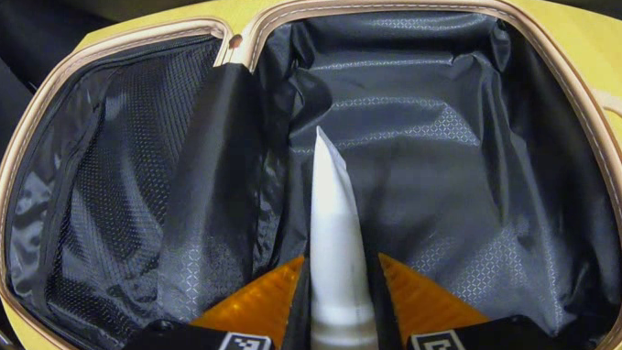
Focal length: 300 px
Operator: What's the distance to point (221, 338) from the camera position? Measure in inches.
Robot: Around 2.8 inches.
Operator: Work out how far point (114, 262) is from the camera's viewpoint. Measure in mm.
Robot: That's 136 millimeters.
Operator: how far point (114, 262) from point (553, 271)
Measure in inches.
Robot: Roughly 10.0 inches in a straight line.
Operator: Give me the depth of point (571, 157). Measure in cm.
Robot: Roughly 11.5 centimeters from the viewpoint.
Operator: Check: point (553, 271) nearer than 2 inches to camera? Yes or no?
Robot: No
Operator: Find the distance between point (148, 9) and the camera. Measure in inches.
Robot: I'd estimate 11.7 inches.
